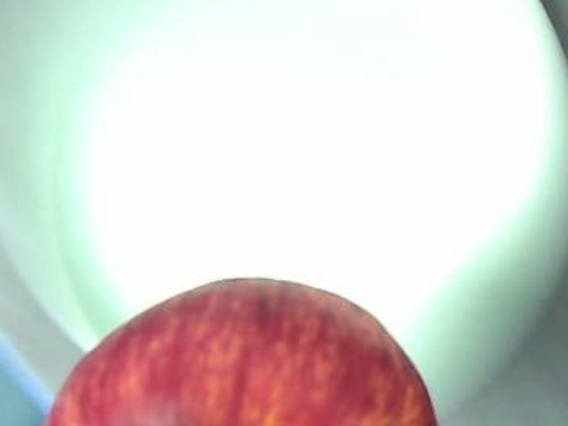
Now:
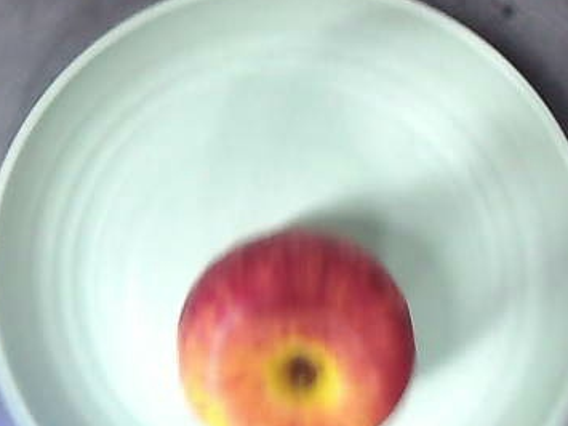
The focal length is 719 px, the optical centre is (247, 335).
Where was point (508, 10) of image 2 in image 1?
out of view
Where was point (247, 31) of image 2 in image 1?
out of view
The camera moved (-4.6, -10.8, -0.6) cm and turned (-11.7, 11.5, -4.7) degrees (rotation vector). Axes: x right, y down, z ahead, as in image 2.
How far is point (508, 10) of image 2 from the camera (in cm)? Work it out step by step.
Same point in image 1: out of view, so can't triangulate
Estimated depth ≈ 23.6 cm
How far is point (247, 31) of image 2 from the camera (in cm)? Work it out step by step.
Same point in image 1: out of view, so can't triangulate
Estimated depth ≈ 22.8 cm
